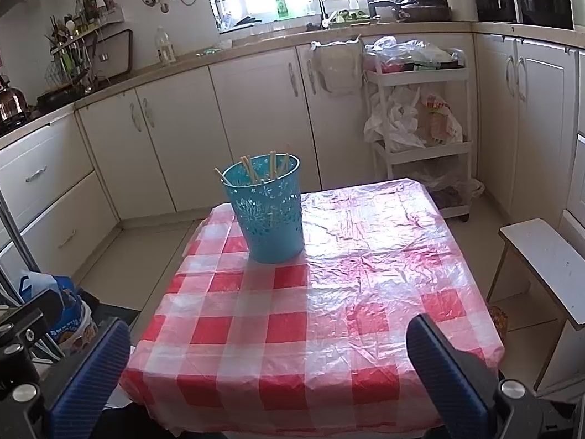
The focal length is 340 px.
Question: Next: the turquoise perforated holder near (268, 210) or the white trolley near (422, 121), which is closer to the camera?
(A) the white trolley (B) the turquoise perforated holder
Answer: (B) the turquoise perforated holder

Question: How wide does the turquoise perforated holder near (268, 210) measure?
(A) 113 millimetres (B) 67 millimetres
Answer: (A) 113 millimetres

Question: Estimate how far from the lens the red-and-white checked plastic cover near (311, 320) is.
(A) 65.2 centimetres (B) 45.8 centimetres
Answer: (B) 45.8 centimetres

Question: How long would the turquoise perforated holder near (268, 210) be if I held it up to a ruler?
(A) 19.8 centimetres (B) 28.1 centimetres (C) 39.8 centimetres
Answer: (A) 19.8 centimetres

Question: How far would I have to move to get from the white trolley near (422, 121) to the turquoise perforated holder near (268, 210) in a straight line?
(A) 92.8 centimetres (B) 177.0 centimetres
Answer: (A) 92.8 centimetres

